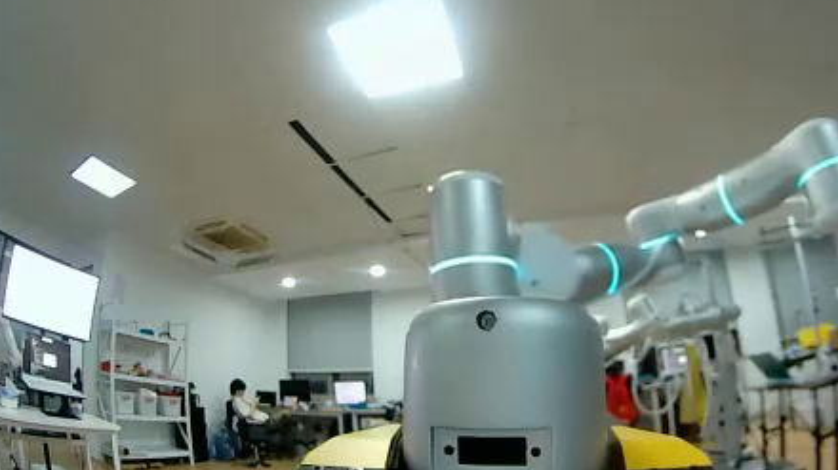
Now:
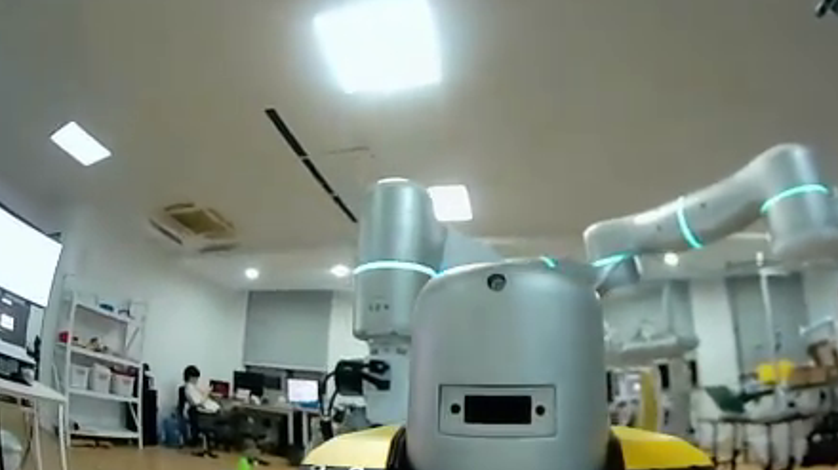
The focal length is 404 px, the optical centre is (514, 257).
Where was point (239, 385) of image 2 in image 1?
[285, 393]
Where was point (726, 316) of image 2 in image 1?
[763, 283]
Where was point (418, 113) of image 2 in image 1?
[442, 109]
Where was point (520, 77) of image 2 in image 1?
[541, 63]
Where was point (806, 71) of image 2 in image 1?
[820, 33]
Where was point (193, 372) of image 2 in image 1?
[239, 385]
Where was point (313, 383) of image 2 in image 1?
[360, 384]
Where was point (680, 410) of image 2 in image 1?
[727, 380]
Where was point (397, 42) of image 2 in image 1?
[415, 42]
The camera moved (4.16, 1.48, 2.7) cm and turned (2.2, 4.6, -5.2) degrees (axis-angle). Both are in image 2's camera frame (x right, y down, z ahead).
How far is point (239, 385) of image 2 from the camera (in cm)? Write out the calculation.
Same point in image 1: (285, 393)
Lens distortion: too large to triangulate
Depth by eye ~ 458.1 cm
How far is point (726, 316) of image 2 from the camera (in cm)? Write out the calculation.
Same point in image 1: (763, 283)
Lens distortion: too large to triangulate
Depth by eye ~ 458.4 cm
